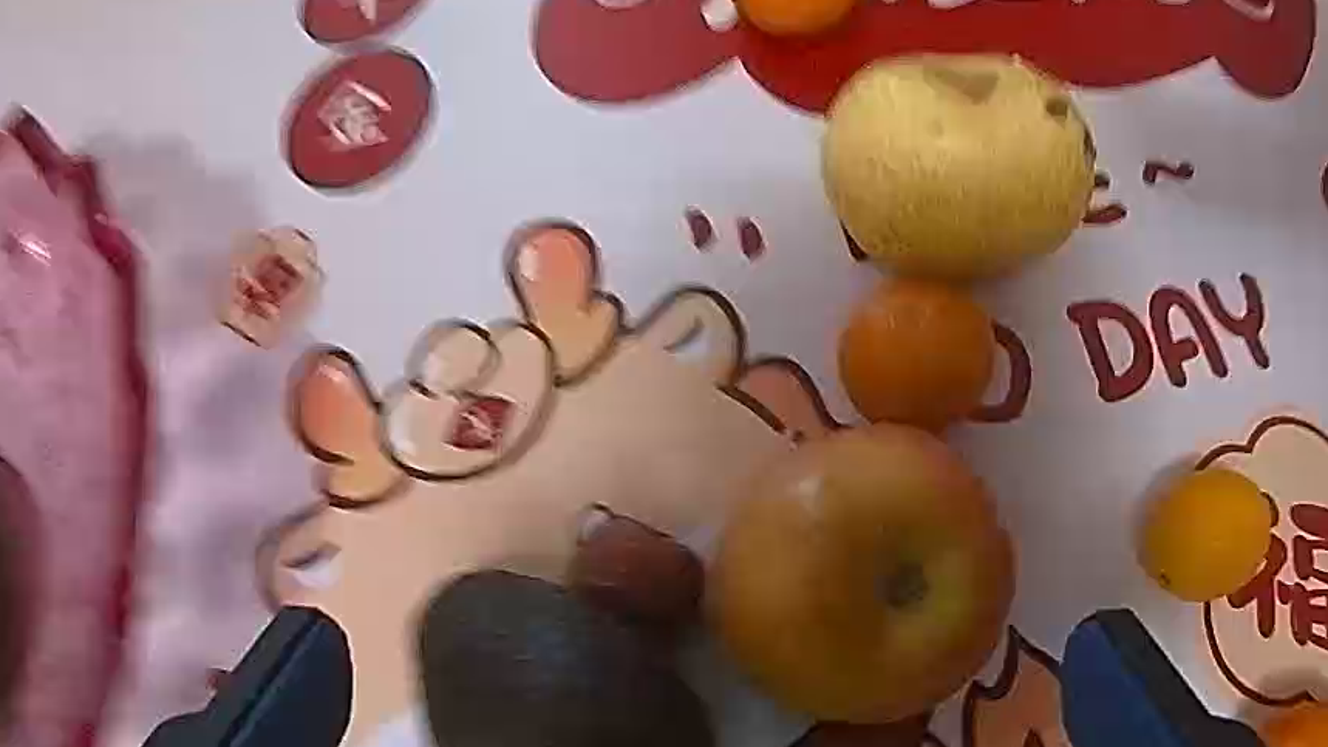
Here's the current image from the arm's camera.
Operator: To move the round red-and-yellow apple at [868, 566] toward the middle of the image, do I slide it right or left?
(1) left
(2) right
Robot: (1) left
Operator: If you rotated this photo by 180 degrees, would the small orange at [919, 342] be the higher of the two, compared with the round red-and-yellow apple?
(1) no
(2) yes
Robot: (1) no
